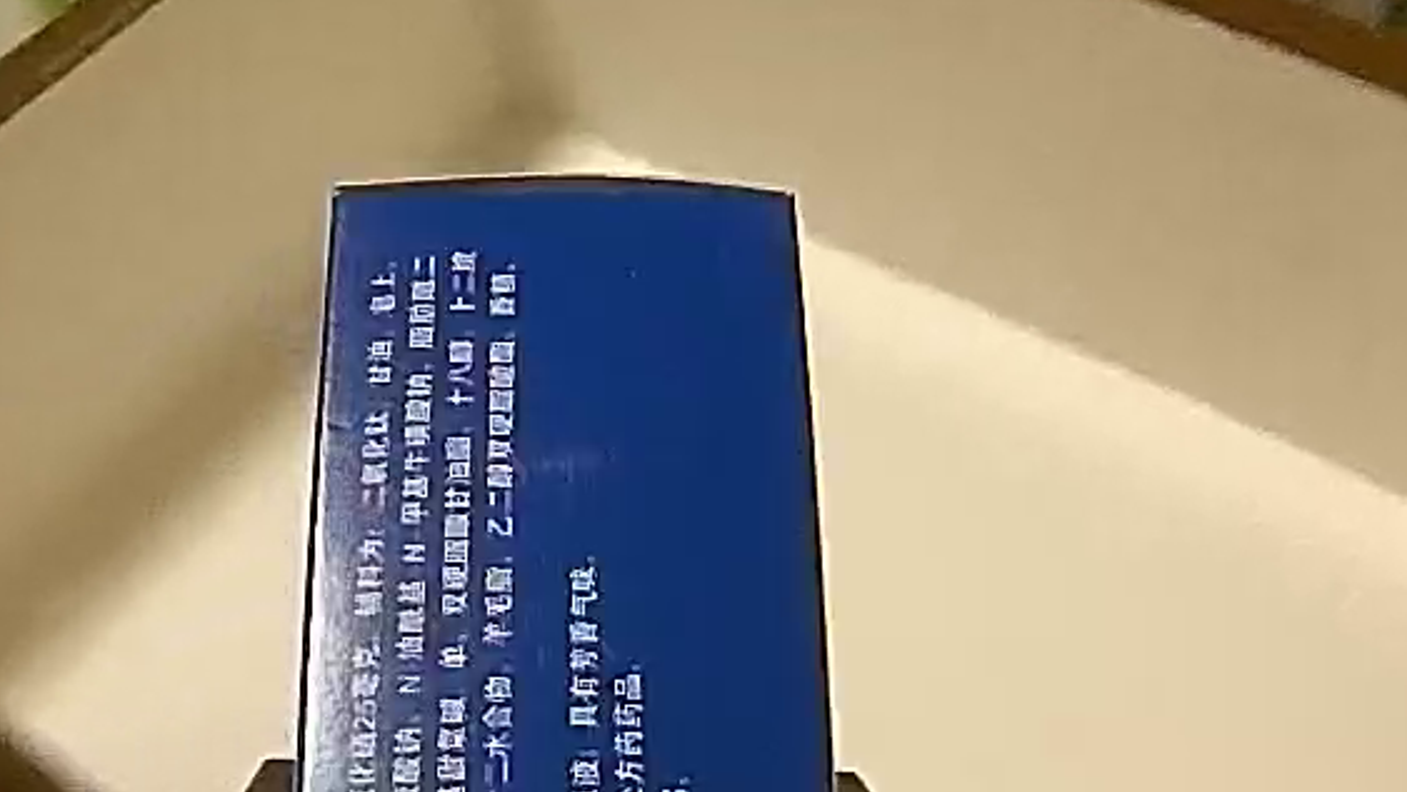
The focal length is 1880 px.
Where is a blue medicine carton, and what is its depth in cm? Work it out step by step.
Position in the image: (568, 740)
Edge pixels: (301, 755), (830, 755)
Size in pixels = 830 − 301 = 529 px
Real size ≈ 3.3 cm
Depth = focal length × real size ÷ size in pixels = 1880 × 3.3 ÷ 529 = 11.7 cm
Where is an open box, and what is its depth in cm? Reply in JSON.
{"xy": [1068, 440], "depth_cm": 41.0}
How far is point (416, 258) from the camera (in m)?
0.131
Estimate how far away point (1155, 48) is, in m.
0.349
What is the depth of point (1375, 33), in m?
0.316
